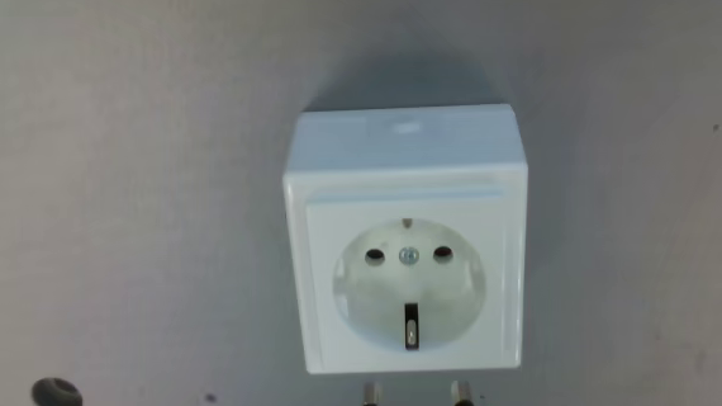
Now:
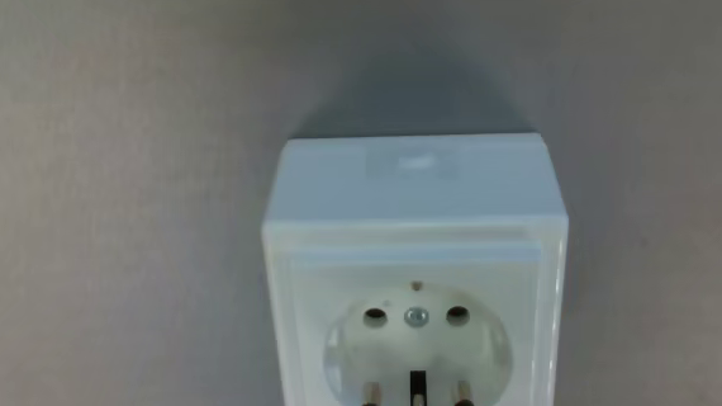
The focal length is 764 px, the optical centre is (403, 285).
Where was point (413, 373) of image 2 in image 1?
[407, 305]
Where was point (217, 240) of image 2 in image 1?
[241, 201]
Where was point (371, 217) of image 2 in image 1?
[370, 167]
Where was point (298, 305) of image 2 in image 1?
[312, 240]
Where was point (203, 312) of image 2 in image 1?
[229, 265]
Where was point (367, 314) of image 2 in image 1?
[369, 254]
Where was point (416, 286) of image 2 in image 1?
[406, 222]
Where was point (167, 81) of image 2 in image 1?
[200, 65]
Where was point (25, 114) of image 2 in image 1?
[82, 94]
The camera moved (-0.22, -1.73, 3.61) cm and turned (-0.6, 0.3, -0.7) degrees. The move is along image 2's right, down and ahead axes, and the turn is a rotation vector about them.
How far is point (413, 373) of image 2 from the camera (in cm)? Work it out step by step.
In image 1: (407, 305)
Lens distortion: small
Corrected for the turn = (407, 305) rotated by (0.6, -0.3, 0.7) degrees = (403, 297)
Disparity in y = 297 - 373 = -76 px
Pixels from centre = 297 - 285 = 12 px
Depth = (focal length * move down - pixels from centre * move ahead) / disparity = (764 * (-1.73) - 12 * 3.61) / (-76) = (-1321.72 - 43.32) / (-76) = -1365.04 / (-76) = 18.0 cm
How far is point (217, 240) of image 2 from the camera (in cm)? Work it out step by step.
In image 1: (241, 201)
Lens distortion: small
Corrected for the turn = (241, 201) rotated by (0.6, -0.3, 0.7) degrees = (238, 191)
Disparity in y = 191 - 240 = -49 px
Pixels from centre = 191 - 285 = -94 px
Depth = (focal length * move down - pixels from centre * move ahead) / disparity = (764 * (-1.73) - (-94) * 3.61) / (-49) = (-1321.72 - (-339.34)) / (-49) = -982.38 / (-49) = 20.0 cm
